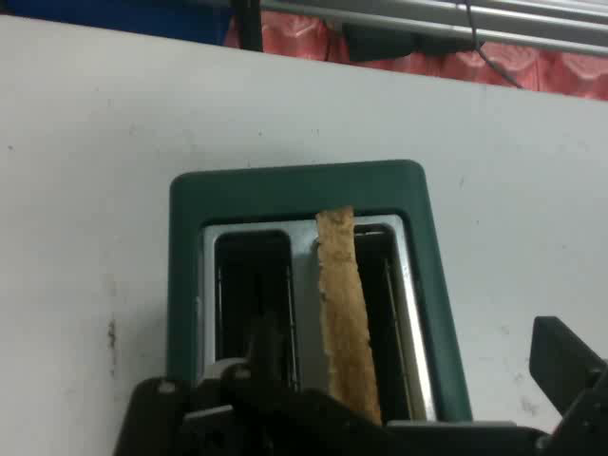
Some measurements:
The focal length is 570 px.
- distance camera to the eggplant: Not in frame.
- viewer distance to the slice: 7.8in.
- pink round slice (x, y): No pink round slice visible.
